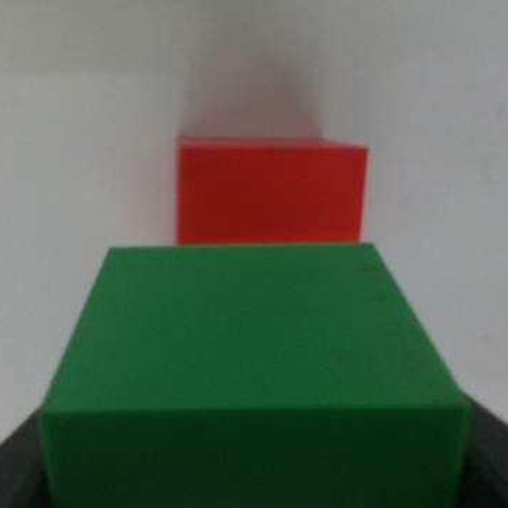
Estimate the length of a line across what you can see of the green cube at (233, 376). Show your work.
Physical span ≈ 5.5 cm
Edges: (55, 376), (449, 376)
Span in the image = 449 - 55 = 394 px
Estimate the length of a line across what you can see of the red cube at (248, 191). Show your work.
Physical span ≈ 5.1 cm
Edges: (177, 191), (363, 191)
Span in the image = 363 - 177 = 186 px
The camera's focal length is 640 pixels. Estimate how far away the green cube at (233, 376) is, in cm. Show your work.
Distance from the camera = focal length × physical span / span in the image = 640 × 5.5 / 394 = 8.9 cm
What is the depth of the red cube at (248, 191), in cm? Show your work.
Distance from the camera = focal length × physical span / span in the image = 640 × 5.1 / 186 = 17.5 cm
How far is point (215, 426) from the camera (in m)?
0.082
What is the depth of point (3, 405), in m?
0.225
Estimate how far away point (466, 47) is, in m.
0.208
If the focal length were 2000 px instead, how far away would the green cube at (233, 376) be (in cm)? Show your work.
Distance from the camera = focal length × physical span / span in the image = 2000 × 5.5 / 394 = 27.9 cm
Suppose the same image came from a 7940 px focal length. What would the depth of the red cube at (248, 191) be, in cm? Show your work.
Distance from the camera = focal length × physical span / span in the image = 7940 × 5.1 / 186 = 217.7 cm
